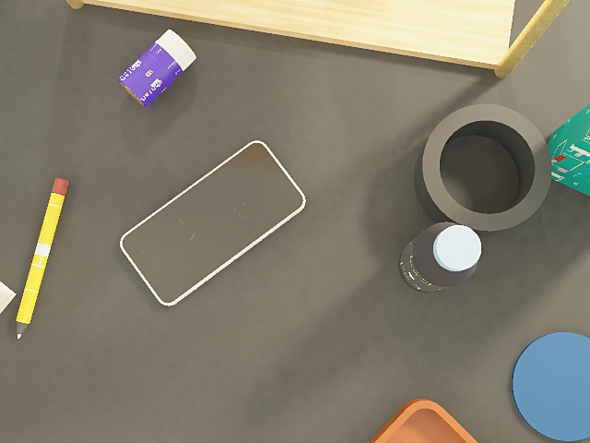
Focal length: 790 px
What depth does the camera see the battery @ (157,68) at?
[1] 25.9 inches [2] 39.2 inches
1
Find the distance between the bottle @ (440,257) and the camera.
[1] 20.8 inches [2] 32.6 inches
1
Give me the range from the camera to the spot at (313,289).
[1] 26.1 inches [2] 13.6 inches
1
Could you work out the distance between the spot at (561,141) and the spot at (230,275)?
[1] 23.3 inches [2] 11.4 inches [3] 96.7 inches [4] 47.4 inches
2
